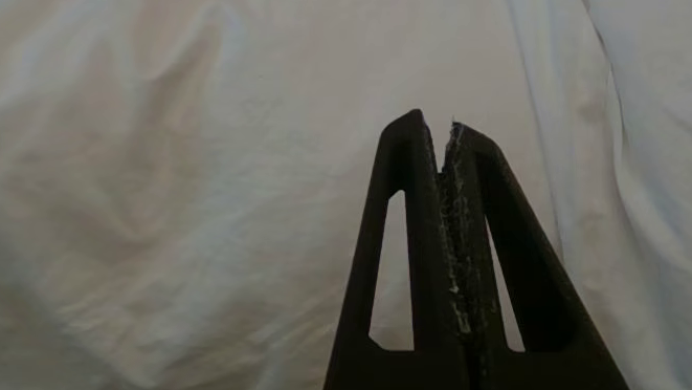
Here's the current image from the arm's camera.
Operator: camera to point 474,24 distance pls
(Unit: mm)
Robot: About 370 mm from the camera.
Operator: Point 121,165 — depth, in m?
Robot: 0.368 m.
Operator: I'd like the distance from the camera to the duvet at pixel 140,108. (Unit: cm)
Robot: The duvet at pixel 140,108 sits about 36.8 cm away.
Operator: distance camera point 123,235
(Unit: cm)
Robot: It's about 37.6 cm away.
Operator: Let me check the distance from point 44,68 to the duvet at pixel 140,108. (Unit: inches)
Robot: Roughly 2.1 in in a straight line.
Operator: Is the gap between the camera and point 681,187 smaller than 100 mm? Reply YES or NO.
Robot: NO.
